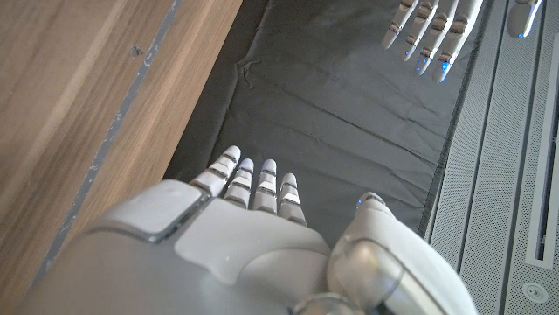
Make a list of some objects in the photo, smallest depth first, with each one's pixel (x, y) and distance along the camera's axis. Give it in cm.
1. black fabric sheet: [309, 87]; 60.1 cm
2. gray perforated metal panel: [486, 244]; 109.7 cm
3. gray perforated metal panel: [451, 217]; 113.1 cm

